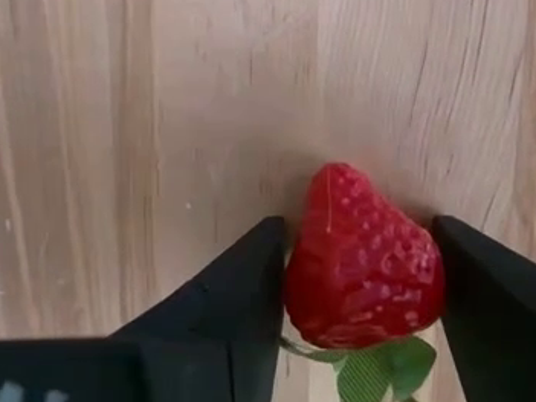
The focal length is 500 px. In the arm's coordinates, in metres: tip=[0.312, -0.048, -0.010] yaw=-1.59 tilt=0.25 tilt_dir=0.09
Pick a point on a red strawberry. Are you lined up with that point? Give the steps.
Red strawberry: at (364, 275)
Going straight down, the gripper lands at: (364, 237)
Gap right in the picture ≈ -0.002 m
Gap up in the picture ≈ 0.001 m
Picture right, in the arm's axes = (cos(yaw), sin(yaw)) = (cos(-1.59), sin(-1.59)) = (-0.019, -1.000)
Picture up, in the arm's axes = (-sin(yaw), cos(yaw)) = (1.000, -0.019)
Move = gap right × picture right + gap up × picture up = -0.002 × (-0.019, -1.000) + 0.001 × (1.000, -0.019) = (0.001, 0.002) m
Target = tip + move = (0.312, -0.048) + (0.001, 0.002) = (0.313, -0.046) m
Distance to move = √(0.001² + 0.002²) = 0.002 m
Lined up (within 0.02 m)? 0.002 < 0.02, so yes
